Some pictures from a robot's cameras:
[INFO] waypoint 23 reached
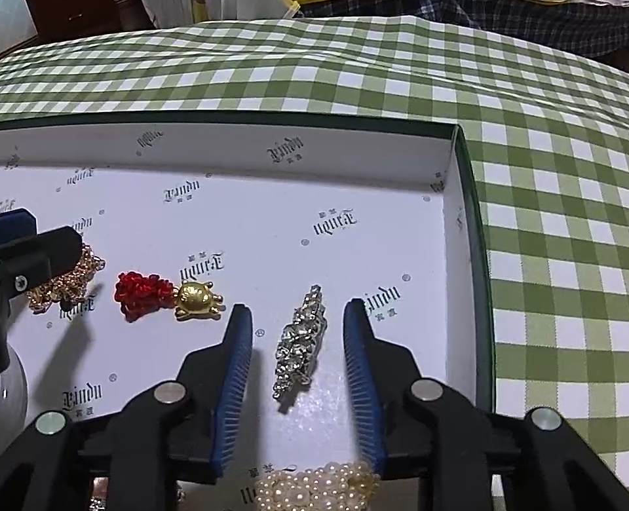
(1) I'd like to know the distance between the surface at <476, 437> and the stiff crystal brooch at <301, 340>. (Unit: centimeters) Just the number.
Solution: 7.8
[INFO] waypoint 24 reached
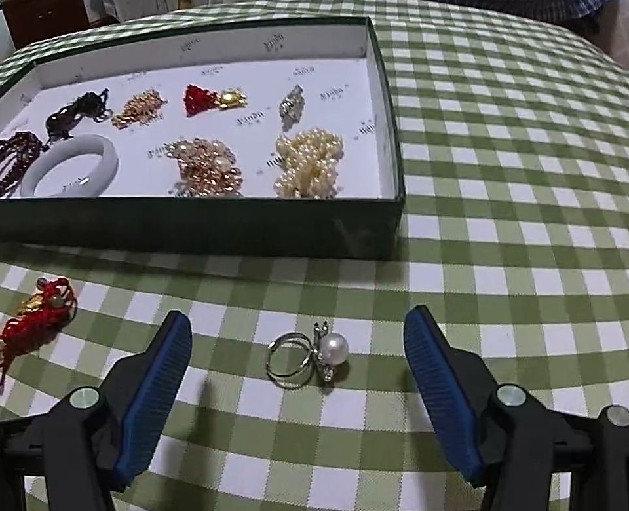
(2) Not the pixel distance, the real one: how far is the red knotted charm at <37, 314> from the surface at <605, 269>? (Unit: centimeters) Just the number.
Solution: 26.4
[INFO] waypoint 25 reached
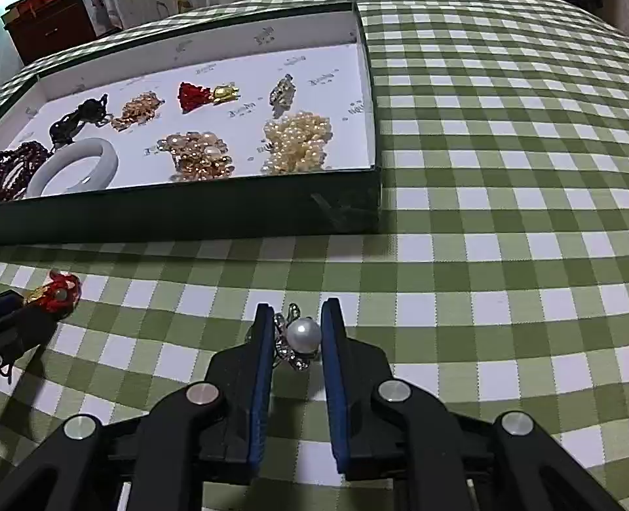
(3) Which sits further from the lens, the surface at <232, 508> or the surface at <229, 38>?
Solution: surface at <229, 38>
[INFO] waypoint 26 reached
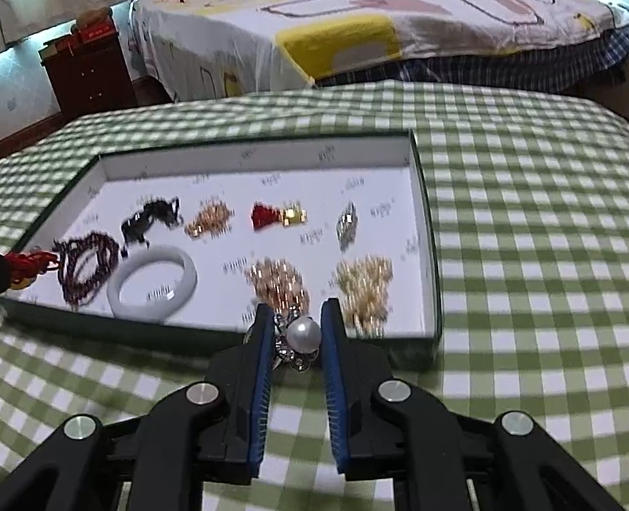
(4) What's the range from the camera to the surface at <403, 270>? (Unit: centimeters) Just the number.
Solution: 26.4
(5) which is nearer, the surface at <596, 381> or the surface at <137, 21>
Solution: surface at <596, 381>
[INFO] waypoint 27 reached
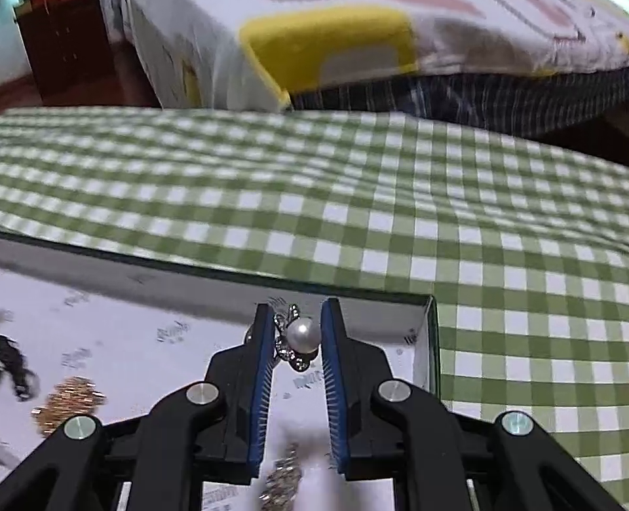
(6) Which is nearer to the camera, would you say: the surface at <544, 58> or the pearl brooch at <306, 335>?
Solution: pearl brooch at <306, 335>
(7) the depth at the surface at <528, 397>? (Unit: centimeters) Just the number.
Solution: 17.7
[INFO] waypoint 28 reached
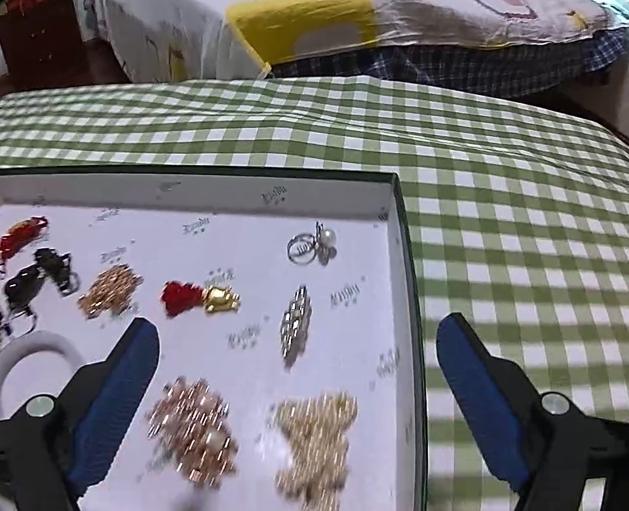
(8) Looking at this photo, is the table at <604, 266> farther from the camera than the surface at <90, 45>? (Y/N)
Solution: N.
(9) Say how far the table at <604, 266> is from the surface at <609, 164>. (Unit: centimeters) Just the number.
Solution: 20.2
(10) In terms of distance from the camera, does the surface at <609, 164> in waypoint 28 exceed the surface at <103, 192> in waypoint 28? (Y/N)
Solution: Y.
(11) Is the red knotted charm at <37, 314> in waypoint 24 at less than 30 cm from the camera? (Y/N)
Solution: Y.
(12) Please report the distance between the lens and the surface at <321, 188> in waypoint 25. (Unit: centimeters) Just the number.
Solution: 14.9
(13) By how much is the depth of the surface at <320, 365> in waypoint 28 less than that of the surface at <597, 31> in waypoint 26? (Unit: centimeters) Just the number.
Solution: 68.2
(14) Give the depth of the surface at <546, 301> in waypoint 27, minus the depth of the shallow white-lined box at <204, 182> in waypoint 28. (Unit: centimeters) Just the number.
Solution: -4.2
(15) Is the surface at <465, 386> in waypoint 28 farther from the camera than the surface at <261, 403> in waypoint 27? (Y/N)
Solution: Y.
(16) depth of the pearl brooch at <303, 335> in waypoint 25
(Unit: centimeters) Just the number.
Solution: 12.8
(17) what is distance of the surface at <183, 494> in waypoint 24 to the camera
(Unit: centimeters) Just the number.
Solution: 11.2
